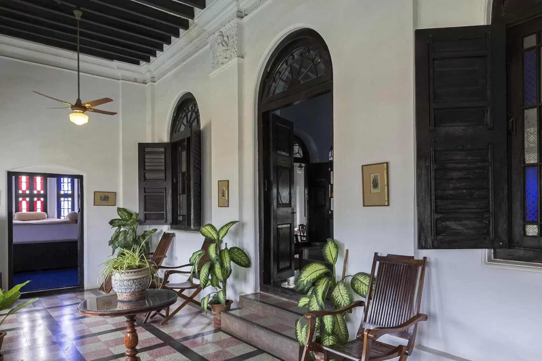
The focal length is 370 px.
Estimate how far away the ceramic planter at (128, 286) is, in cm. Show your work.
Edge pixels: (111, 281), (151, 281)
Actual size: about 35.2 cm
Size in the image = 151 - 111 = 40 px
Distance from the camera = focal length * actual size / size in the image = 370 * 35.2 / 40 = 325.6 cm
